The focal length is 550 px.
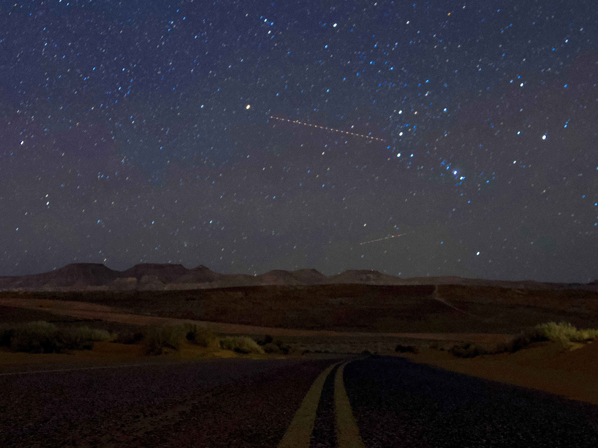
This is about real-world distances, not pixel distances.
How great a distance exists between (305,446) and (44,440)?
137 cm

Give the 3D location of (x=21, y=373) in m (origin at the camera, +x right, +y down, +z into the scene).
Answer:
(-3.34, 1.80, 7.18)

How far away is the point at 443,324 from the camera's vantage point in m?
49.1

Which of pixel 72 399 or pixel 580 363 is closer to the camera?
pixel 72 399

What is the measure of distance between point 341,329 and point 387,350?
58.4ft

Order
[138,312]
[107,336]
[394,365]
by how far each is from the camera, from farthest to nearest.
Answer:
1. [138,312]
2. [107,336]
3. [394,365]

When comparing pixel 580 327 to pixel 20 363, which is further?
pixel 580 327

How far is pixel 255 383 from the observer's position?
6482 mm

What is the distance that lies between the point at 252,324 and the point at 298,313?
21.7 feet

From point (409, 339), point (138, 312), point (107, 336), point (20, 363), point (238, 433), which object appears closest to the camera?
point (238, 433)

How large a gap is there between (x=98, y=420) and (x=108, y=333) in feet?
55.0

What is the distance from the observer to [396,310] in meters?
55.6

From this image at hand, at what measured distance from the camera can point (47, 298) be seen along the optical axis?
55.8 m

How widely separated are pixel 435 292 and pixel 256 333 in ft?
102

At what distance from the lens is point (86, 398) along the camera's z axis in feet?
15.8

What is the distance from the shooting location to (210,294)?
61.6 meters

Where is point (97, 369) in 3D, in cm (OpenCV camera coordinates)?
(-278, 201, 820)

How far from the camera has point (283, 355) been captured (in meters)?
20.2

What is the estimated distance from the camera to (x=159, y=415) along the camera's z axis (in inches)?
155

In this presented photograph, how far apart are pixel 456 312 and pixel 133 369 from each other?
49.0 metres

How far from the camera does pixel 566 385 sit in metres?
8.16

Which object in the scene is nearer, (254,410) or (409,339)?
(254,410)

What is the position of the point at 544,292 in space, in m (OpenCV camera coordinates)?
(28.45, 8.03, 63.66)
